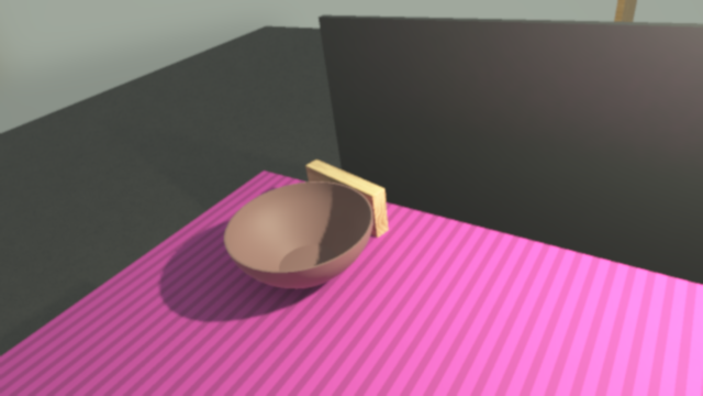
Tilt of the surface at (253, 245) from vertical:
41°
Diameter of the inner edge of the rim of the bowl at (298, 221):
0.228 m
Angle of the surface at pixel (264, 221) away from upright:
34°
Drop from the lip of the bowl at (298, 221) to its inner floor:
0.088 m
